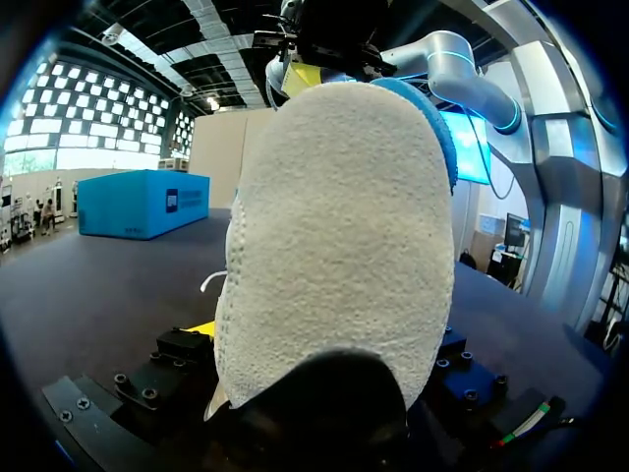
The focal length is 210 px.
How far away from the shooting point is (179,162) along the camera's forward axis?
333.7 centimetres

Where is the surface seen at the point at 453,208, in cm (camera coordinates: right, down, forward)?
(181.0, -41.2, 221.5)

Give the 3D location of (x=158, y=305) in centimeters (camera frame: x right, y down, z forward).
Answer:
(-13.8, 5.7, 14.2)

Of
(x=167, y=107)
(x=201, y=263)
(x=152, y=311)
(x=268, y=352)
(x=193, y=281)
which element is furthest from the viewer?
(x=167, y=107)

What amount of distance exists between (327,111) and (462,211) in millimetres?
2779

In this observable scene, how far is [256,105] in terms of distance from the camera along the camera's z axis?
17.223 ft

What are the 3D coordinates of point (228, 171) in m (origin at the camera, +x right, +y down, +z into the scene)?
(-1.028, -0.844, 2.287)

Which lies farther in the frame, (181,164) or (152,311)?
(181,164)

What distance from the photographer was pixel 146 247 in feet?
0.915

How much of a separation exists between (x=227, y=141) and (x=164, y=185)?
2279 mm

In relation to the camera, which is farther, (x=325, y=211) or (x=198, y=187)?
(x=198, y=187)

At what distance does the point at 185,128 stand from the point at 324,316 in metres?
7.604

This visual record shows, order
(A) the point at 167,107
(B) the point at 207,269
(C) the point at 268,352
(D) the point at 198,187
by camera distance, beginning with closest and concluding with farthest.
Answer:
(C) the point at 268,352 → (B) the point at 207,269 → (D) the point at 198,187 → (A) the point at 167,107

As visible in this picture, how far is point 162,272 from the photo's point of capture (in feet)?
0.671

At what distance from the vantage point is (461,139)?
136.1 cm

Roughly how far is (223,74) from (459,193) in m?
6.239

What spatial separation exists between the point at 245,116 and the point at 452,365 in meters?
2.741

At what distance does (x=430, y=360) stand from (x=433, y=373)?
1.2 centimetres

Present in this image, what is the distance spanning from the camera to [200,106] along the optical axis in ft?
16.814

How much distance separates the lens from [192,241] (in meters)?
0.349

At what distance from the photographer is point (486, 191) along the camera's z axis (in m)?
2.054

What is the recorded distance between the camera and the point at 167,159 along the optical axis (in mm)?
3222

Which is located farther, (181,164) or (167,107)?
(167,107)
